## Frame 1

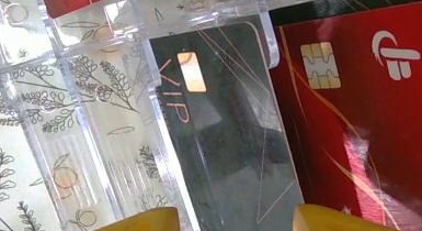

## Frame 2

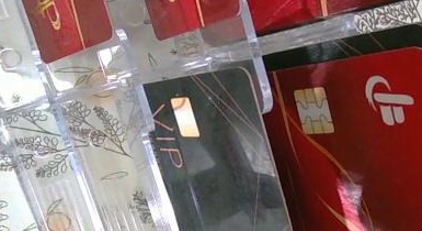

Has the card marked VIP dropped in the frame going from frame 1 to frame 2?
yes
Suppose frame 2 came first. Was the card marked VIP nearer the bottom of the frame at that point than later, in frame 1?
yes
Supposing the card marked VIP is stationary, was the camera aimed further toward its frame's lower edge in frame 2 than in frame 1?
no
